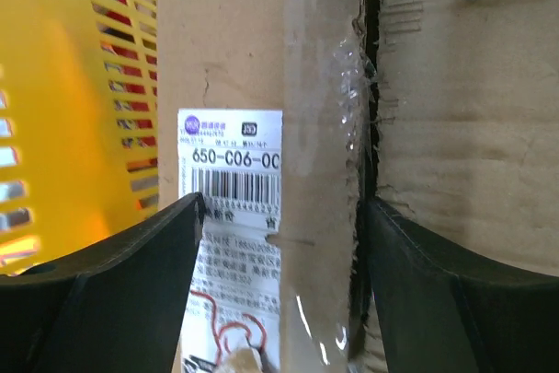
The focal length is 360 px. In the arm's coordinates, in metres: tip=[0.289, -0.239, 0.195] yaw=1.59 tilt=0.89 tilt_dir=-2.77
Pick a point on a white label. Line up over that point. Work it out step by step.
White label: pixel (230, 149)
Spot straight below the gripper: (281, 201)
Gap right in the picture: about -0.013 m
Gap up in the picture: about 0.022 m
Picture right, in the arm's axes = (cos(yaw), sin(yaw)) = (cos(1.59), sin(1.59)) = (-0.019, 1.000)
Picture up, in the arm's axes = (-sin(yaw), cos(yaw)) = (-1.000, -0.019)
Move = gap right * picture right + gap up * picture up = -0.013 * (-0.019, 1.000) + 0.022 * (-1.000, -0.019) = (-0.022, -0.013) m
New position = tip + move = (0.289, -0.239) + (-0.022, -0.013) = (0.267, -0.252) m
Length of the move = sqrt((-0.022)^2 + (-0.013)^2) = 0.026 m
Lined up before the move (within 0.02 m)? 0.026 >= 0.02, so no
